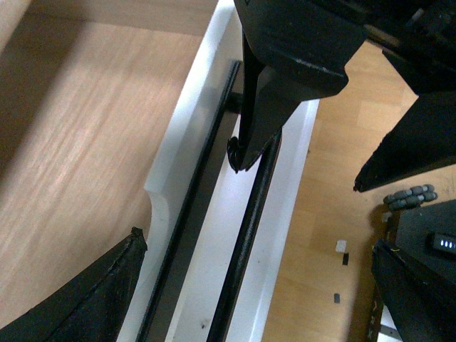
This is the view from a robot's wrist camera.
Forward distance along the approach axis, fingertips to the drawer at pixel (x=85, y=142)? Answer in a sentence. The drawer at pixel (x=85, y=142) lies ahead of the gripper tips, along the gripper axis, by 15.6 centimetres.
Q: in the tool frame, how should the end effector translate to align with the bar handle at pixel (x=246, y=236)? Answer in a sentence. Aiming the tool tip at the bar handle at pixel (x=246, y=236) without moving forward requires 0.1 centimetres left and 1.8 centimetres down.
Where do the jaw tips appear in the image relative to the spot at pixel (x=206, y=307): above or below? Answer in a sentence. In the image, the jaw tips are above the spot at pixel (x=206, y=307).
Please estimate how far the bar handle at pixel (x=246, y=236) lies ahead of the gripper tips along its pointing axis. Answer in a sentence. Only counting the approach direction, the bar handle at pixel (x=246, y=236) is forward of the fingertip plane by 2.0 centimetres.
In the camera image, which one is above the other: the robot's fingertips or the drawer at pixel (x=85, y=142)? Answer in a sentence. The drawer at pixel (x=85, y=142) appears above the robot's fingertips in the camera image.
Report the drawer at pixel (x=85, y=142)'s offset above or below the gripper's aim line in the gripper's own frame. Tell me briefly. It's 3.2 centimetres down in the gripper's frame.
